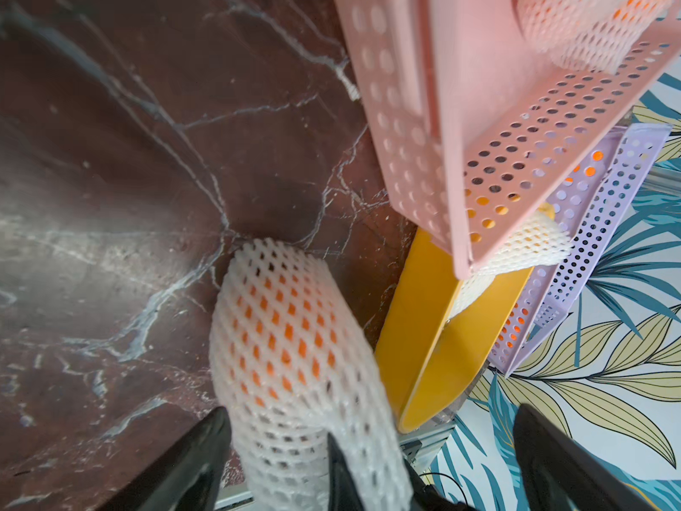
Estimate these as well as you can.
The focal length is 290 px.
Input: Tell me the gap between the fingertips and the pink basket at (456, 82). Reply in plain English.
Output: 11.0 centimeters in a straight line.
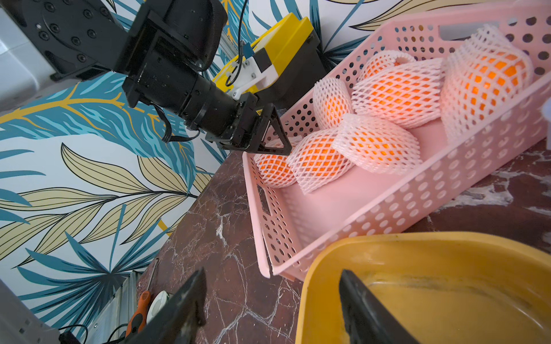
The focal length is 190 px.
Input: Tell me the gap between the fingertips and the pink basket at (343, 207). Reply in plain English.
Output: 20.2 centimeters in a straight line.
